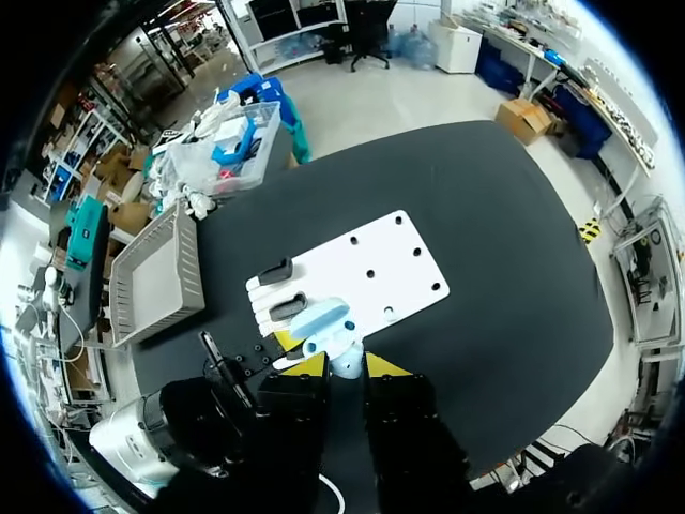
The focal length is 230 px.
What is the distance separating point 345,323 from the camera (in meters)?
0.17

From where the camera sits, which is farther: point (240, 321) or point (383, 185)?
point (383, 185)

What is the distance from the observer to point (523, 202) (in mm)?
345

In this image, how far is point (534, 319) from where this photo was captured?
28.7 centimetres

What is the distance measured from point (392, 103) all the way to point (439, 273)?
1839mm

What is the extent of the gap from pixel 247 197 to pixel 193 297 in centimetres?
23.3

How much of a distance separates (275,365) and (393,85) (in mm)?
2347

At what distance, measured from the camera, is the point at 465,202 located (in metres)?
0.36

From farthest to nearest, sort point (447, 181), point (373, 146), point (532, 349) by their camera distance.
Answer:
point (373, 146) → point (447, 181) → point (532, 349)

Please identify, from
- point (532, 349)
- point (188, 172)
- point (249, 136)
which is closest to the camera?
point (532, 349)

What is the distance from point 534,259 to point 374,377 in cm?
40.4

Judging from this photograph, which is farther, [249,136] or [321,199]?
[249,136]

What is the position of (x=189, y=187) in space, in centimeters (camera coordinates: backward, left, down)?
(-66.5, 59.6, -30.7)

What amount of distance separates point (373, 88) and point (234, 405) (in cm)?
233.0

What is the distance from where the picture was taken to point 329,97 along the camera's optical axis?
63.80 inches

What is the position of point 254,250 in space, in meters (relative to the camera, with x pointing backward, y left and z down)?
(-0.392, 0.172, -0.035)

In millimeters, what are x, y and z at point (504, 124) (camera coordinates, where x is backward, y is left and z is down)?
(-1340, -1407, -1290)

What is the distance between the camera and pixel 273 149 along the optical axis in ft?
2.13

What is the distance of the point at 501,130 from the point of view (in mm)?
405

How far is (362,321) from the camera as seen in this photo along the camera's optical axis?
325 mm

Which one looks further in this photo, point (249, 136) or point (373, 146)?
point (249, 136)

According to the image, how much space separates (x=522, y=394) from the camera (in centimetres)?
25.5

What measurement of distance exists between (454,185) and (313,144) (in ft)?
4.50
